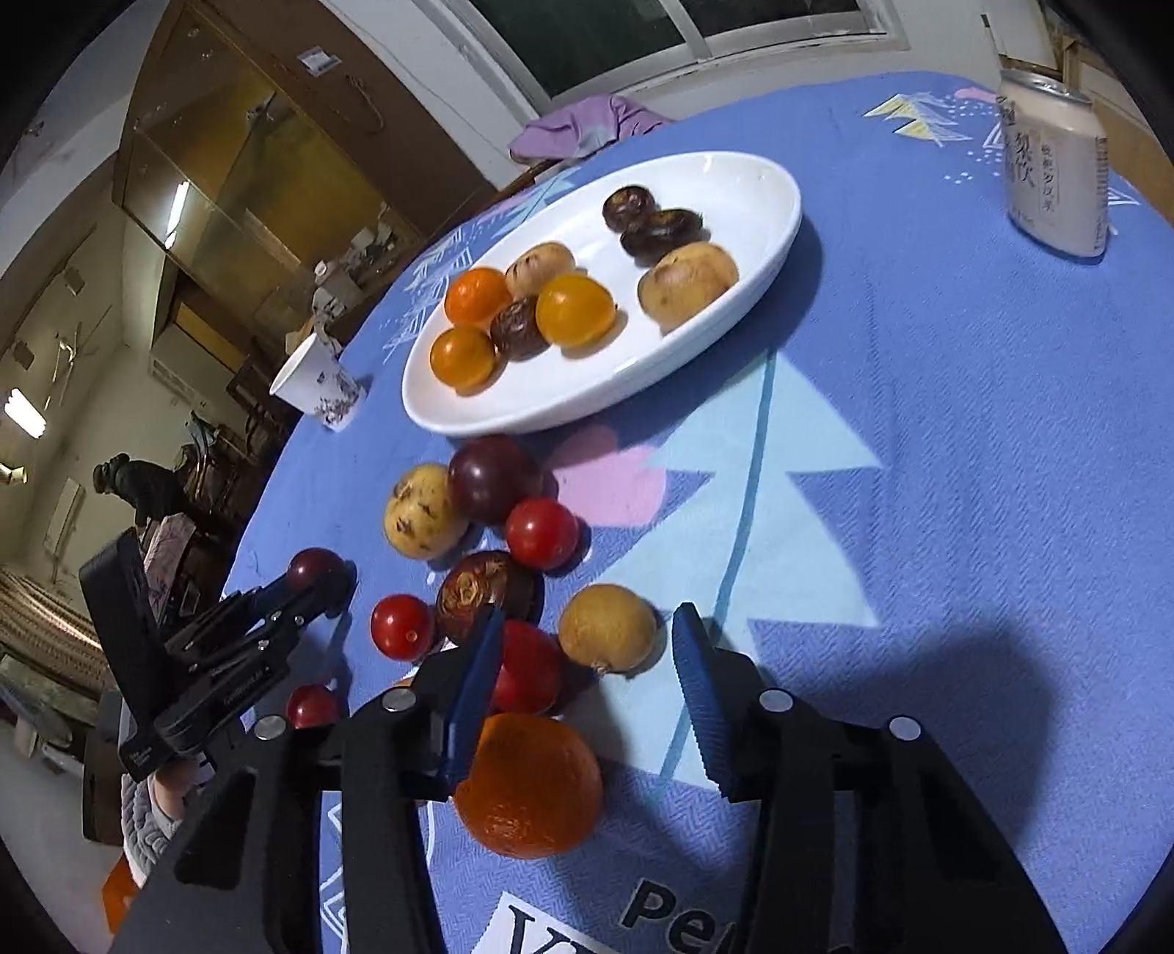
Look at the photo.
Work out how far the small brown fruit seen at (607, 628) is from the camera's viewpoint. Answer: 123 millimetres from the camera.
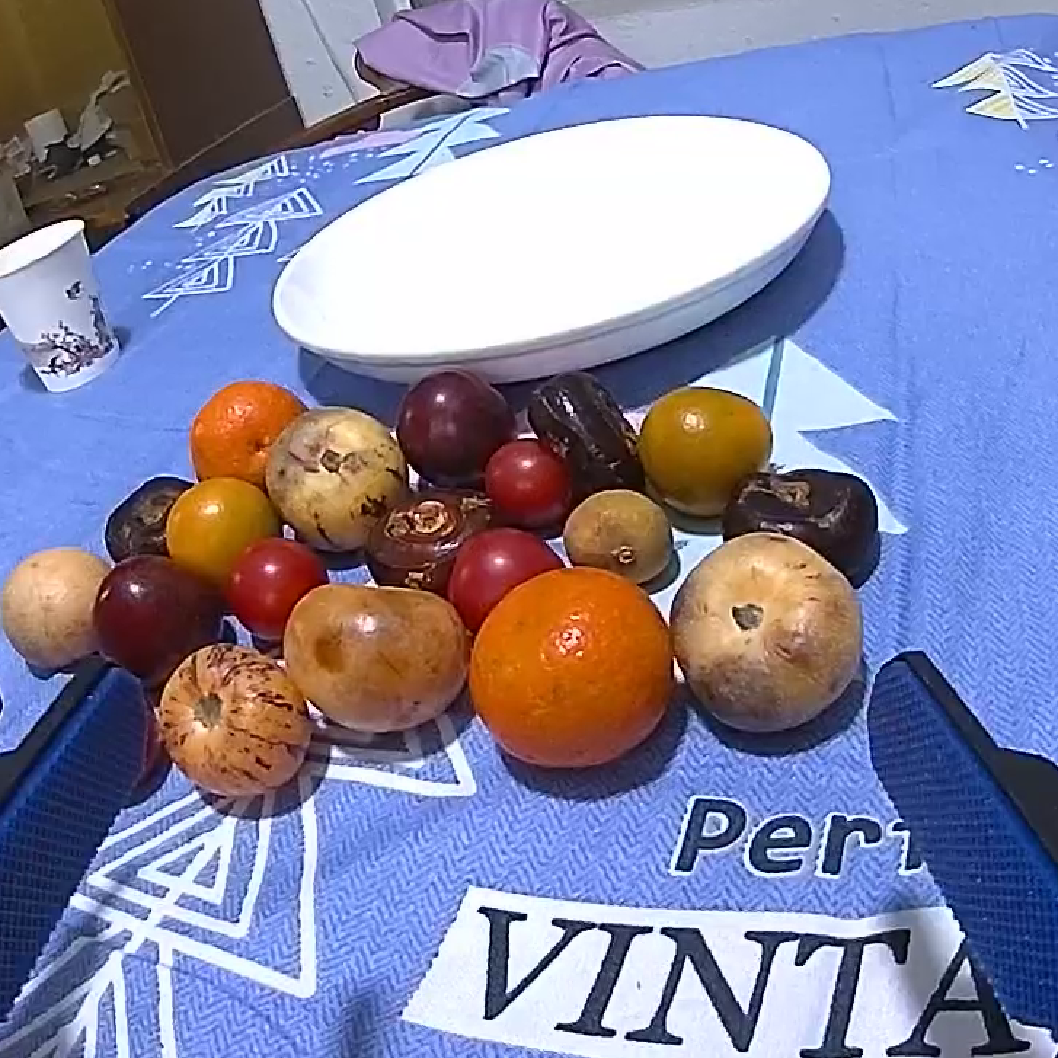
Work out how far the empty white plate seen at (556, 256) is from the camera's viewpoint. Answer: 425 millimetres from the camera.
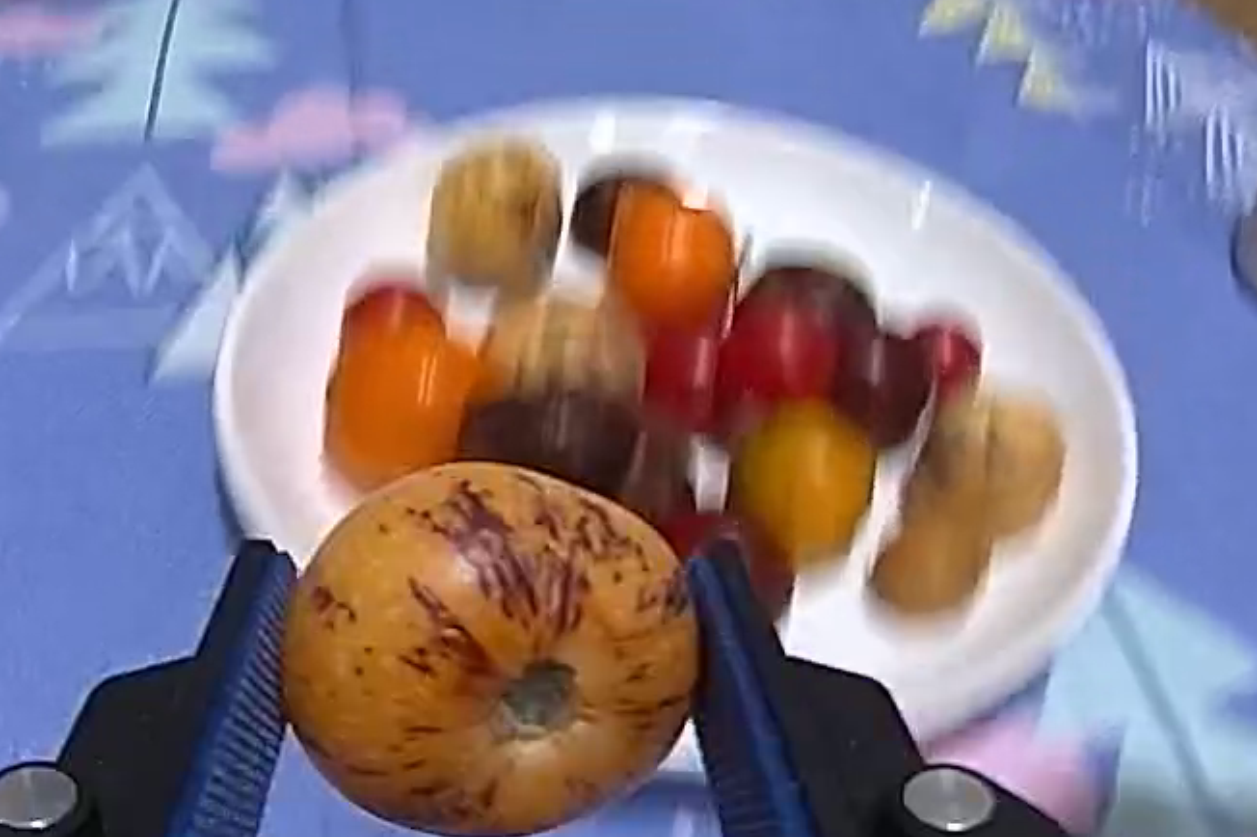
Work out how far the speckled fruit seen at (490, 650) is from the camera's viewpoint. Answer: 100 millimetres from the camera.
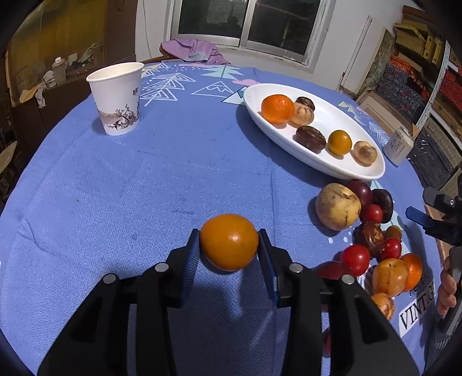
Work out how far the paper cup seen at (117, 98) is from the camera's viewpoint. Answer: 150 millimetres from the camera.
